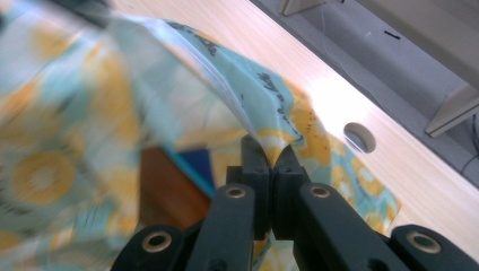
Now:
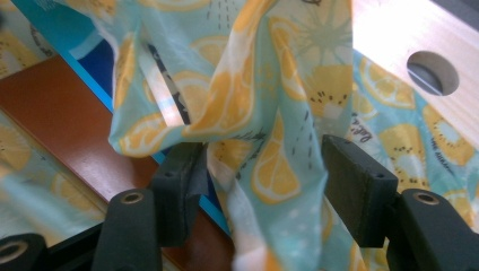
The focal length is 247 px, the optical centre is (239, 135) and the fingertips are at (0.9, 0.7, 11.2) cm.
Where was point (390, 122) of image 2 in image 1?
[331, 163]
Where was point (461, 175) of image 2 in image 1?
[375, 202]
